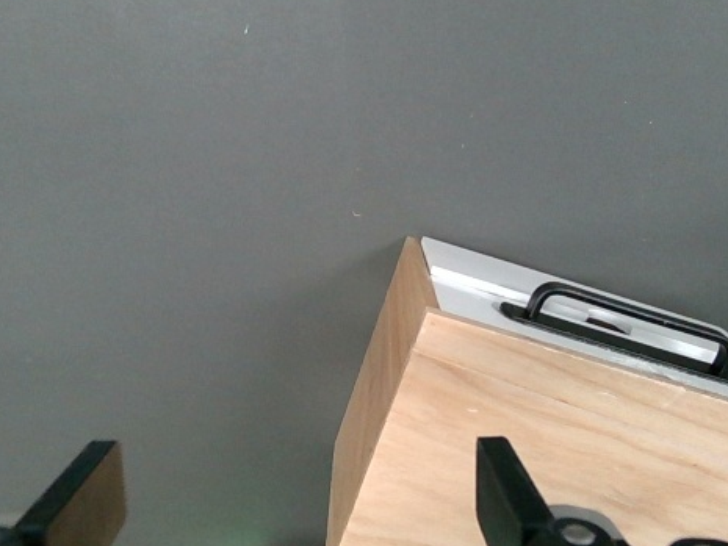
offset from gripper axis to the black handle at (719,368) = right 12.1 inches / down 2.3 inches
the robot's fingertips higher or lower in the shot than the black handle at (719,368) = lower
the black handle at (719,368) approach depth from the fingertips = 11.9 inches
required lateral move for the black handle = right
